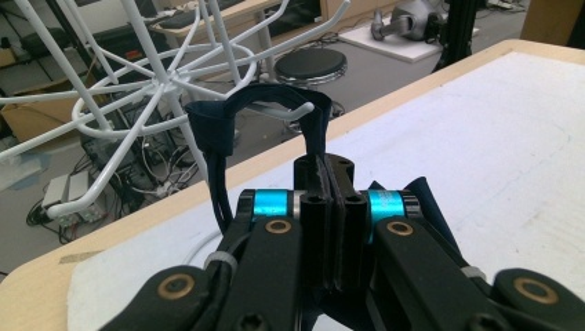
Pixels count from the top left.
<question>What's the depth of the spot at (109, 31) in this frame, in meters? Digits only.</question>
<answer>2.251</answer>
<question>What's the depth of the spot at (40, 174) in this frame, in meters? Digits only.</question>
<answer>1.806</answer>
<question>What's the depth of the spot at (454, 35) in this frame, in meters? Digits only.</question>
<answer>1.379</answer>
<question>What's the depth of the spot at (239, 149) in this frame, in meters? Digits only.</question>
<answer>1.658</answer>
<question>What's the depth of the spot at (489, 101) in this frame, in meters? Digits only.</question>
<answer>0.455</answer>
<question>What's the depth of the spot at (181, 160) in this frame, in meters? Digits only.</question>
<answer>1.613</answer>
